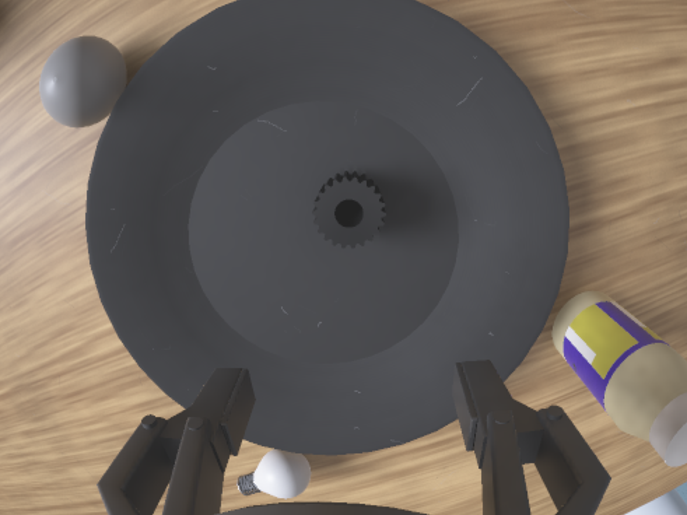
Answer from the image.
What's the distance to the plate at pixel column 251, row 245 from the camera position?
The plate at pixel column 251, row 245 sits about 0.197 metres away.
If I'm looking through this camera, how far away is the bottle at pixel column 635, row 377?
0.137 metres or so.
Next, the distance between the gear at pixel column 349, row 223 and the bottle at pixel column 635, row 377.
approx 0.138 metres
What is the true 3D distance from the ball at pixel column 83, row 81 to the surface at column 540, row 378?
About 0.280 metres, straight-line.
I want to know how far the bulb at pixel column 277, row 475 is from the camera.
Maybe 0.213 metres.
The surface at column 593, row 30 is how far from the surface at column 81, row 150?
Looks like 0.267 metres.
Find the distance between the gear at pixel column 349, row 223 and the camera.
Looks like 0.176 metres.
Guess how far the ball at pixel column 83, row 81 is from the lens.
Its depth is about 0.141 metres.
